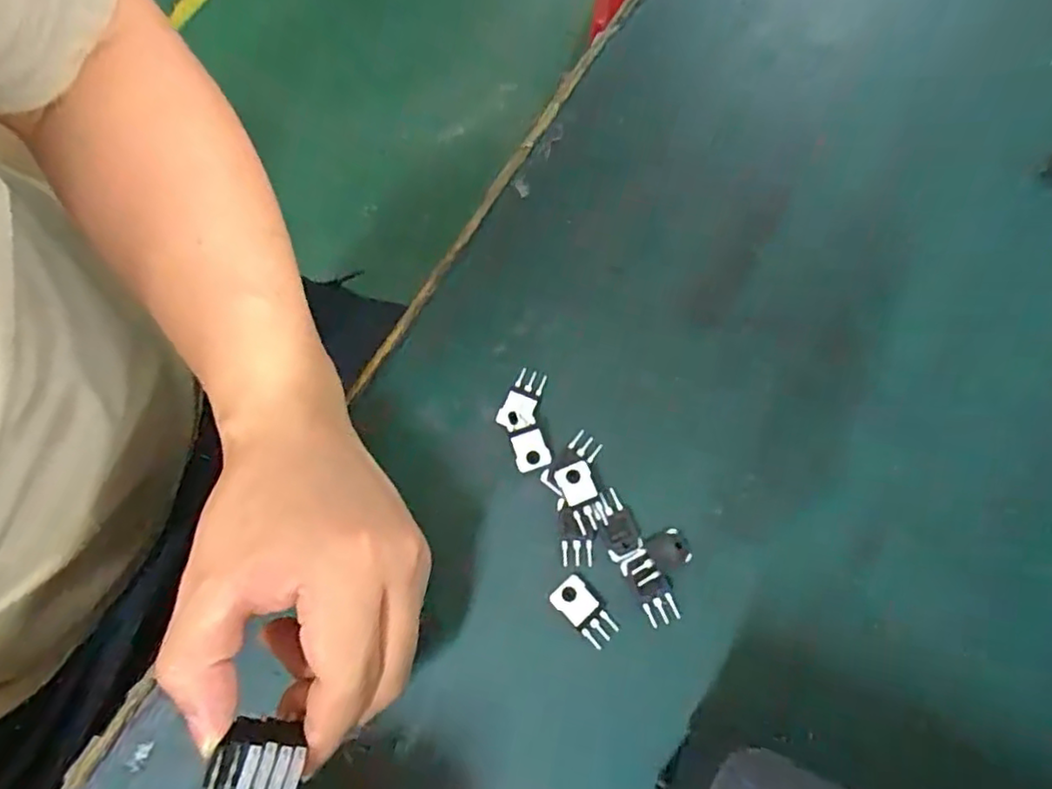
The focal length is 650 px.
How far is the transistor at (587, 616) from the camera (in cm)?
28.0
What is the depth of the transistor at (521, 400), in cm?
31.0
